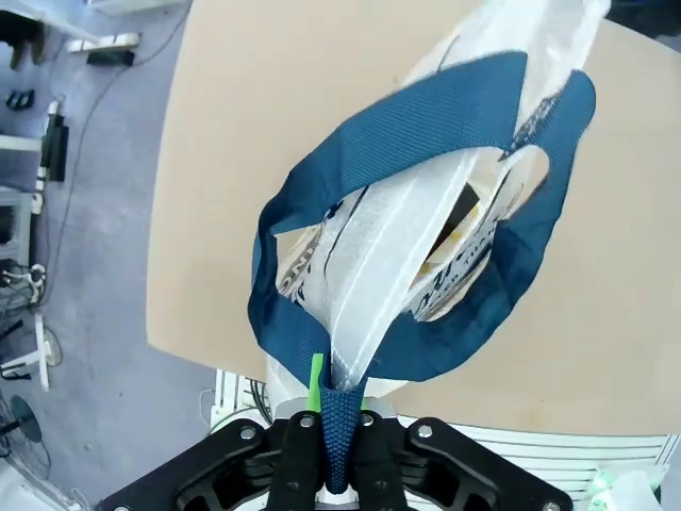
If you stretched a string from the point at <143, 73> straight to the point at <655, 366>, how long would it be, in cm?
214.4 centimeters
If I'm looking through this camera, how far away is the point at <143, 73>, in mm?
1515 millimeters
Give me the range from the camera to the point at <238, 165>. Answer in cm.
48.1 centimeters
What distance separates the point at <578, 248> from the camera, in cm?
44.1 centimeters
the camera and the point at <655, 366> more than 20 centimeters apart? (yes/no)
Yes
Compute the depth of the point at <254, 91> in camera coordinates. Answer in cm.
46.0 centimeters
